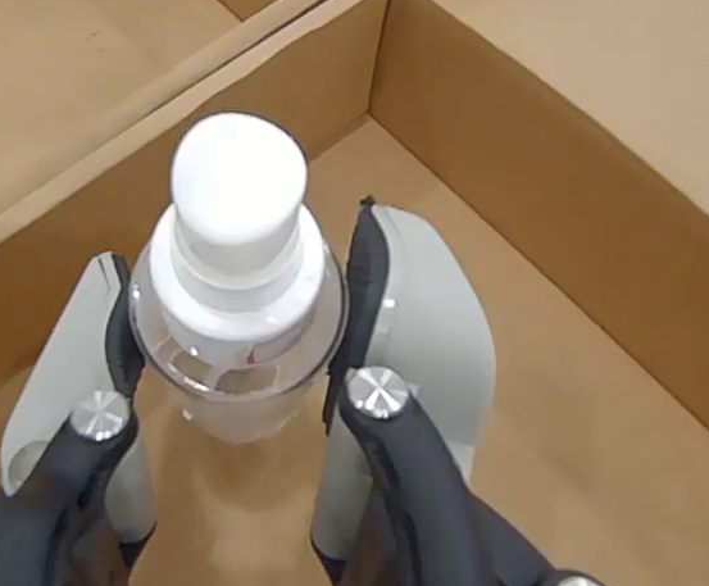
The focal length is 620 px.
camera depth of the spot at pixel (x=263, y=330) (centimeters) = 9.4
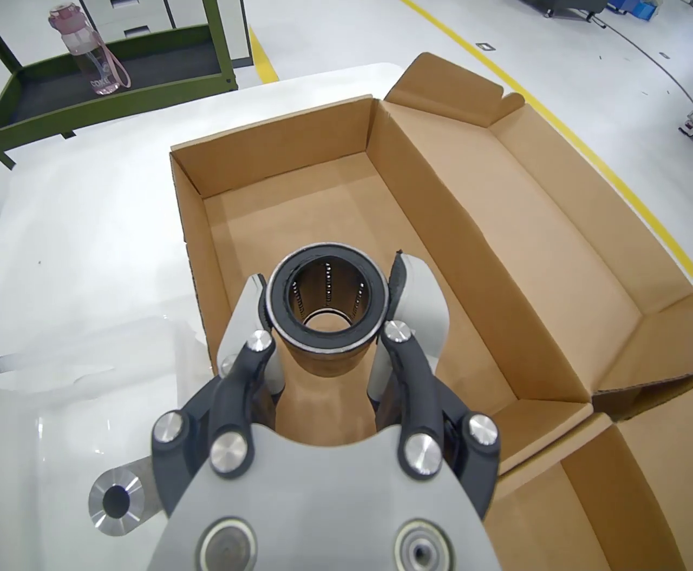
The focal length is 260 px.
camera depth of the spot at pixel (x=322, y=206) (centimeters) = 28.3
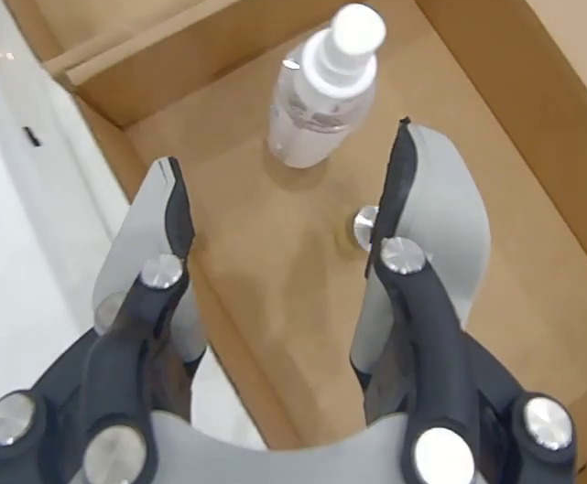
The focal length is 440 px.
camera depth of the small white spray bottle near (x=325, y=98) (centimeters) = 14.4
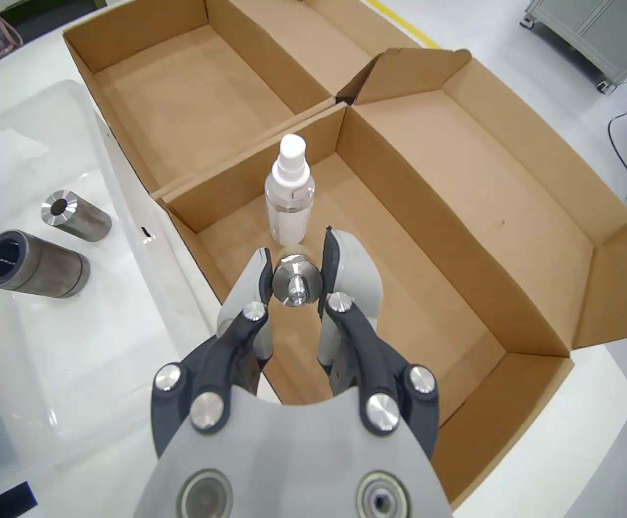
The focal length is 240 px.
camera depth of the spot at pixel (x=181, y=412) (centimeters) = 6.1
